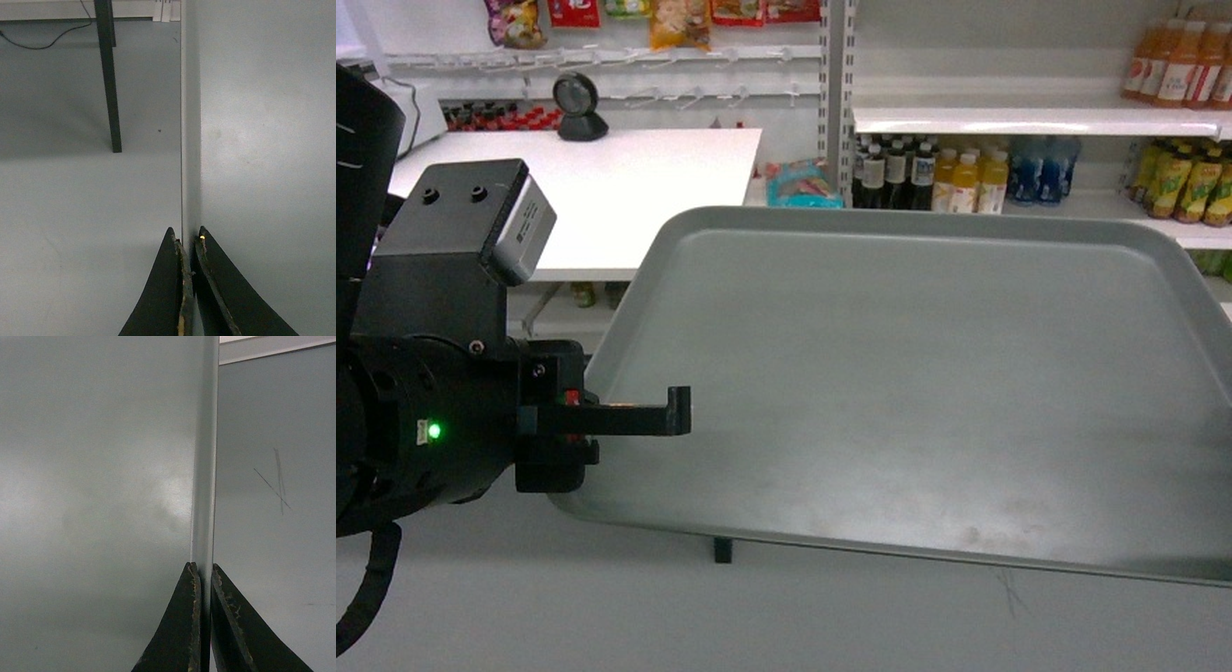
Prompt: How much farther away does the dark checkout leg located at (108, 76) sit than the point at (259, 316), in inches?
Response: 31.0

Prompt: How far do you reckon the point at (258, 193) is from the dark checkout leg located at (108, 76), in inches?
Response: 32.2

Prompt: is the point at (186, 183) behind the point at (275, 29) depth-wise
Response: No.

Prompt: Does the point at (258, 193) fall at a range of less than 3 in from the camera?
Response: No.

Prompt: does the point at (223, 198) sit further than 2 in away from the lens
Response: Yes.

